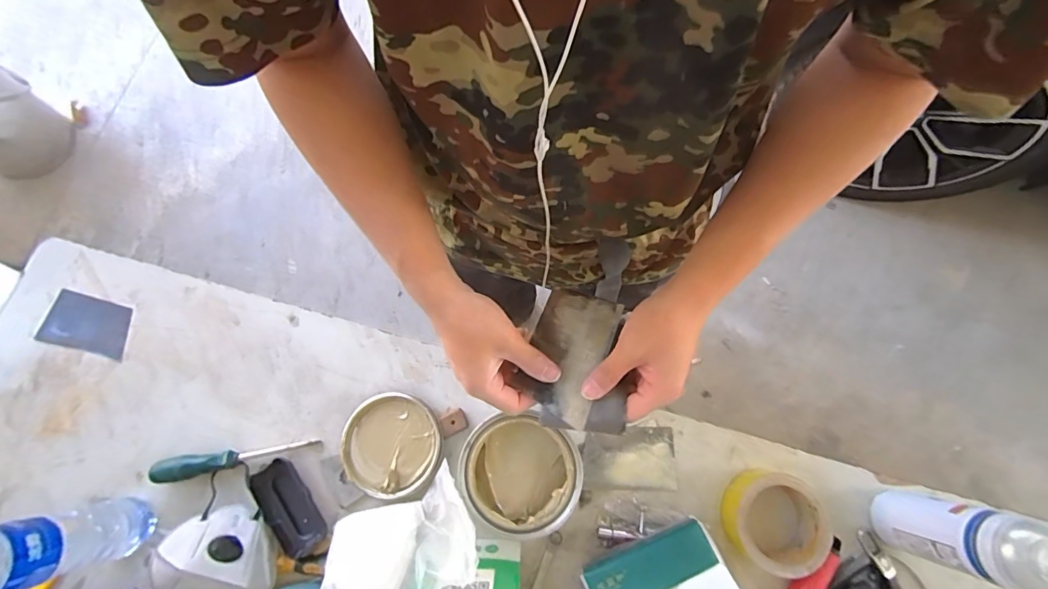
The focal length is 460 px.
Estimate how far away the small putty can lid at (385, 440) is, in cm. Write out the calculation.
Opposite edges: (391, 392), (391, 500)
Physical size parallel to the image plane: about 13.4 cm
Size in pixels = 500 - 392 = 108 px
Depth = focal length * physical size / size in pixels = 460 * 13.4 / 108 = 57.1 cm
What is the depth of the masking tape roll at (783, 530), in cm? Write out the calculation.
Opposite edges: (721, 524), (829, 524)
Physical size parallel to the image plane: about 12.3 cm
Size in pixels = 829 - 721 = 108 px
Depth = focal length * physical size / size in pixels = 460 * 12.3 / 108 = 52.4 cm
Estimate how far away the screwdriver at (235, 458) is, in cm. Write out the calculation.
Opposite edges: (147, 474), (321, 440)
Physical size parallel to the image plane: about 21.9 cm
Size in pixels = sqrt((321 - 147)^2 + (474 - 440)^2) = 177 px
Depth = focal length * physical size / size in pixels = 460 * 21.9 / 177 = 56.9 cm
